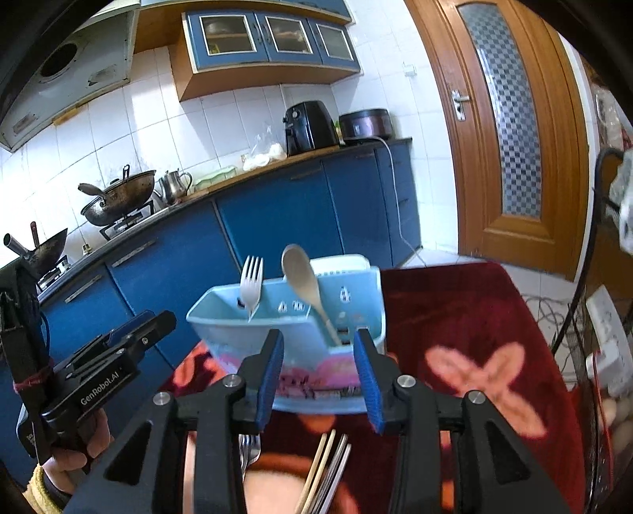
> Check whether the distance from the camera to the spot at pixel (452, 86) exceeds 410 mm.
Yes
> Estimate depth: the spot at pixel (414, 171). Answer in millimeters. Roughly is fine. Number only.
1382
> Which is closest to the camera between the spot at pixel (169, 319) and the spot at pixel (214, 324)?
spot at pixel (169, 319)
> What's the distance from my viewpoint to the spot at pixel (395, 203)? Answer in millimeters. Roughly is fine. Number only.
1301
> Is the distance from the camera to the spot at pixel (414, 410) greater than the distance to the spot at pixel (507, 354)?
No
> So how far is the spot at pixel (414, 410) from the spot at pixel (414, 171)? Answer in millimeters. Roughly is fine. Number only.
1613
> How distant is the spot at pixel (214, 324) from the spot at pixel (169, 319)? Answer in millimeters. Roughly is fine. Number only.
44
